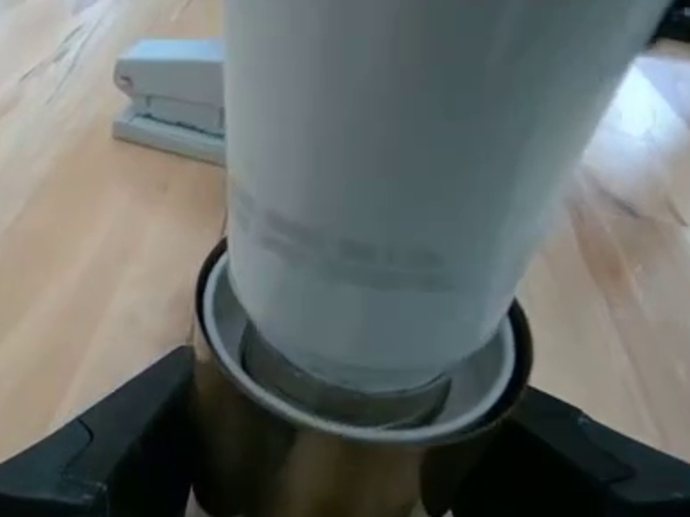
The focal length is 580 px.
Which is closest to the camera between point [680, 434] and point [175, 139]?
point [680, 434]

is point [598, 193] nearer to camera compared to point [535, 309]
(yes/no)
no

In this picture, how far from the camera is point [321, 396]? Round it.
3 in

